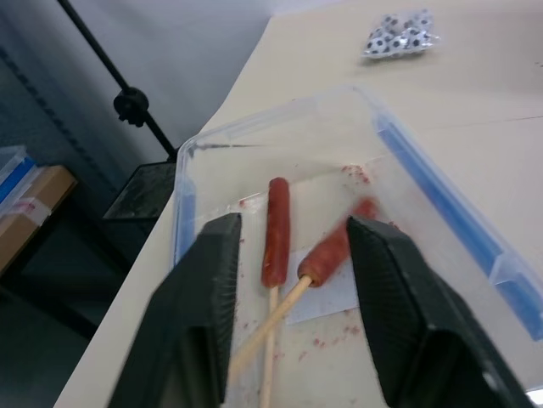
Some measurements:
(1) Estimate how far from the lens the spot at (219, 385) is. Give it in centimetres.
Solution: About 7.2 centimetres
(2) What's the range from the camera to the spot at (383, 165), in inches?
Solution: About 10.4 inches
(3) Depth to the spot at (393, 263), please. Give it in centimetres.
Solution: About 7.0 centimetres
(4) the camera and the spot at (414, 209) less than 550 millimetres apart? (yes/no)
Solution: Yes
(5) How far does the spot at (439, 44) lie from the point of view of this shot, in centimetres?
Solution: About 37.4 centimetres
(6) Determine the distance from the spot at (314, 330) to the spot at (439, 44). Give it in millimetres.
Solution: About 356 millimetres
